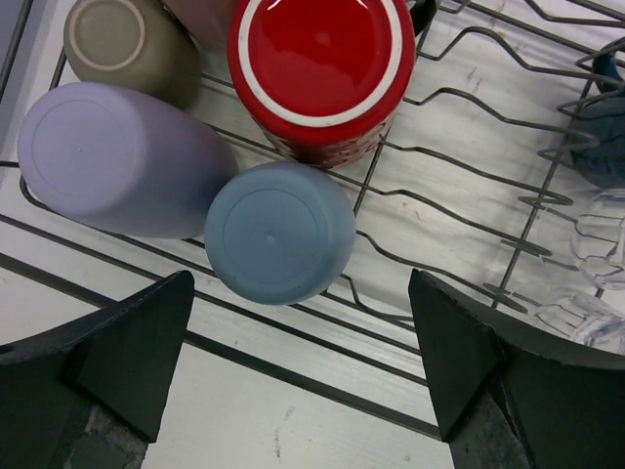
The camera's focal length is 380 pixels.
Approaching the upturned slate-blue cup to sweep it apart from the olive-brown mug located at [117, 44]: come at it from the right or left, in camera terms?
left

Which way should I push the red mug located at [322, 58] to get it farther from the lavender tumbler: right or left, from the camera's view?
right

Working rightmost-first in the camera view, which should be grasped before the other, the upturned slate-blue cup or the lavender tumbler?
the upturned slate-blue cup

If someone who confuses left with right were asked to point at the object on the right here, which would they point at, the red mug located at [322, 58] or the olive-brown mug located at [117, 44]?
the olive-brown mug

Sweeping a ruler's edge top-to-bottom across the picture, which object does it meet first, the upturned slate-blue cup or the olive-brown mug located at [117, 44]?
the olive-brown mug

